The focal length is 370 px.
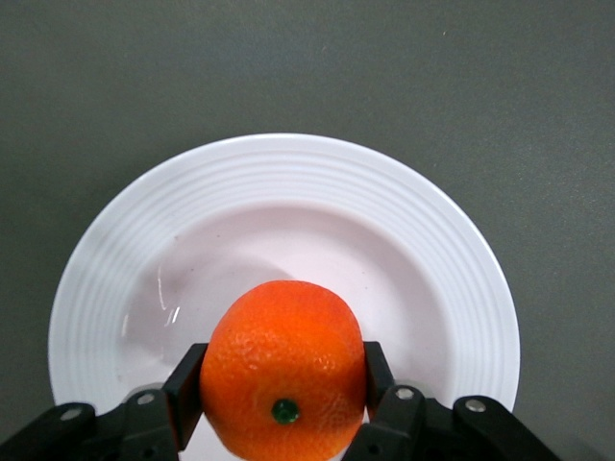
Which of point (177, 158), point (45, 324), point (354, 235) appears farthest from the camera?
point (45, 324)

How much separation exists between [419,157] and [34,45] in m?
0.20

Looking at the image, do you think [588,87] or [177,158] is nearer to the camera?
[177,158]

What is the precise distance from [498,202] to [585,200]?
47 mm

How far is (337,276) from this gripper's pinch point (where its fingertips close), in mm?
55

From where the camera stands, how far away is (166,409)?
107 millimetres

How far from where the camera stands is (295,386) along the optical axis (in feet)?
0.39

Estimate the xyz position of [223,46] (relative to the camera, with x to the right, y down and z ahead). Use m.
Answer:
(-0.043, -0.094, 0.184)

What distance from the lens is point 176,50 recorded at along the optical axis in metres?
0.18

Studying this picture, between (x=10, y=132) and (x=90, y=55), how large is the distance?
0.193 ft

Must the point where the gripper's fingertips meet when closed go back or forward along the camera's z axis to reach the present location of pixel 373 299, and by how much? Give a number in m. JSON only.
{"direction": "forward", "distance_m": 0.028}

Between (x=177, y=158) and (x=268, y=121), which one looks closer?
(x=177, y=158)

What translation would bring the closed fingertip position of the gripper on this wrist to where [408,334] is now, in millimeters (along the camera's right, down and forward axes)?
(61, -11, 27)

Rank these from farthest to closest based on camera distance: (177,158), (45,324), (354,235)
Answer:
(45,324) > (354,235) > (177,158)

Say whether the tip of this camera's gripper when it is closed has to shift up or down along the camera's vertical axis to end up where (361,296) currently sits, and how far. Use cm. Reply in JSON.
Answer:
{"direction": "up", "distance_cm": 3.0}

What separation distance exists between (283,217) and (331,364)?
0.07m

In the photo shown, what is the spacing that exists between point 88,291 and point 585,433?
28.2 cm

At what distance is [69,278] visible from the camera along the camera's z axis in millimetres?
166

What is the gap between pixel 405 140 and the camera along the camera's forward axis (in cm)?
19.1

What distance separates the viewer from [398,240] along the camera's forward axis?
6.77 inches

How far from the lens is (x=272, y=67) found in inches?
7.32

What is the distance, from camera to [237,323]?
0.427 feet

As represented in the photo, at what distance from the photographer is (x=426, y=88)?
0.19 m

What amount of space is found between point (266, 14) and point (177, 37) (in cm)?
4.6

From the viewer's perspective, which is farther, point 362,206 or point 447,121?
point 447,121

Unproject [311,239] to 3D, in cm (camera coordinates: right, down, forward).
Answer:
(0.1, 0.2, 18.4)

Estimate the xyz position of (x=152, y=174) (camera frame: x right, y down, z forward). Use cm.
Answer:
(-6.8, -2.6, 15.8)
